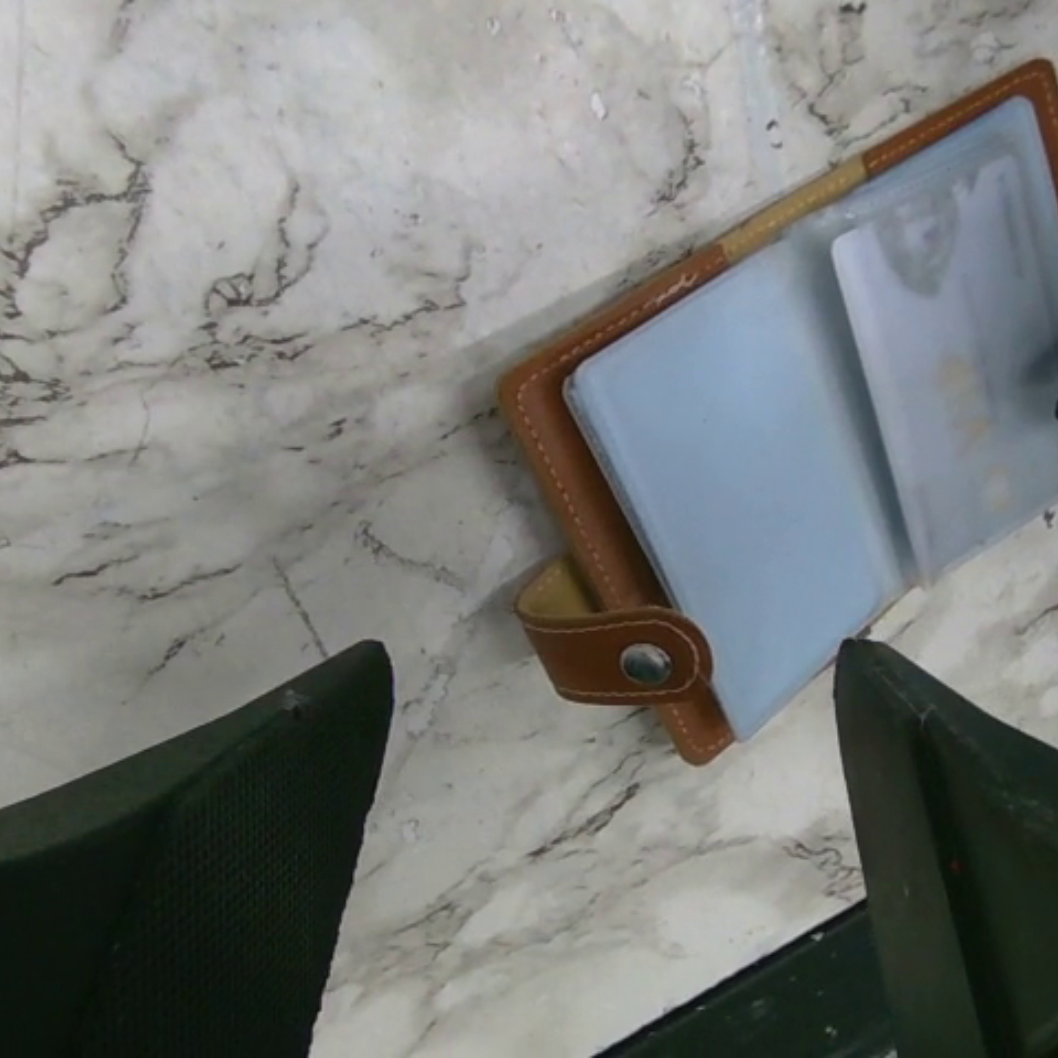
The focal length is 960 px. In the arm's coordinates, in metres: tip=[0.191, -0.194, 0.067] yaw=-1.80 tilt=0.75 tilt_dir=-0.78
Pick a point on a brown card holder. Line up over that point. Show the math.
Brown card holder: pixel (620, 649)
Where the gripper would land: (548, 607)
Error right in the picture ~ 0.008 m
Error up in the picture ~ -0.005 m
Picture right, in the arm's axes = (cos(yaw), sin(yaw)) = (cos(-1.80), sin(-1.80)) = (-0.227, -0.974)
Picture up, in the arm's axes = (-sin(yaw), cos(yaw)) = (0.974, -0.227)
Move = error right * picture right + error up * picture up = 0.008 * (-0.227, -0.974) + (-0.005) * (0.974, -0.227) = (-0.007, -0.007) m
Goal = tip + move = (0.191, -0.194) + (-0.007, -0.007) = (0.184, -0.201) m
Length of the move = sqrt((-0.007)**2 + (-0.007)**2) = 0.010 m
Already lined up (within 0.02 m)? 0.010 < 0.02, so yes
